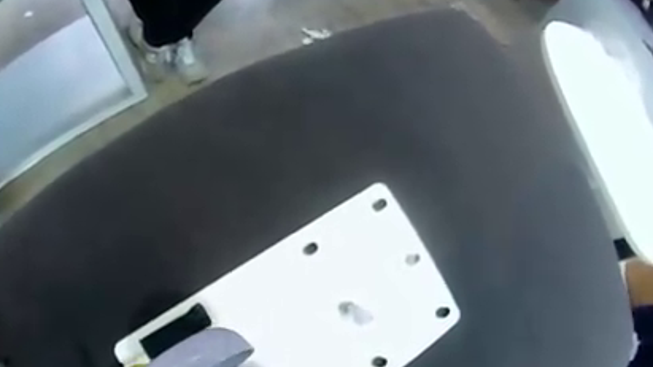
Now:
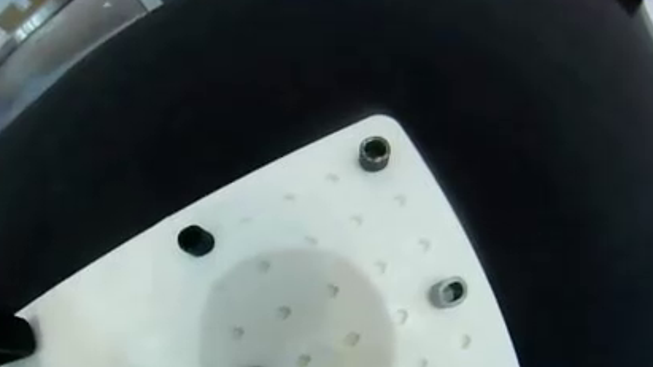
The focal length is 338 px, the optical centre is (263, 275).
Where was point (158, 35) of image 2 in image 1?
[231, 112]
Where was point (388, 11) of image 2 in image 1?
[373, 113]
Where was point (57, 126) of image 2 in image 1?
[162, 173]
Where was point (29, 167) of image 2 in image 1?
[140, 204]
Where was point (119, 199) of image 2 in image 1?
[248, 229]
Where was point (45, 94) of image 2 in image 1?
[127, 141]
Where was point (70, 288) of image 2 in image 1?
[228, 285]
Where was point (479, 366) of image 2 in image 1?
[429, 288]
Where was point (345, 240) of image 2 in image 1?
[373, 245]
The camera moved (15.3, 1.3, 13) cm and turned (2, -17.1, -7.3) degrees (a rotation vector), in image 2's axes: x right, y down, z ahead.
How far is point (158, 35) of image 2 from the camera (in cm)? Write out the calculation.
Same point in image 1: (231, 112)
Lens distortion: too large to triangulate
Estimated depth ≈ 17.9 cm
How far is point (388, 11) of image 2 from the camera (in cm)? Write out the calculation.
Same point in image 1: (373, 113)
Lens distortion: too large to triangulate
Estimated depth ≈ 14.1 cm
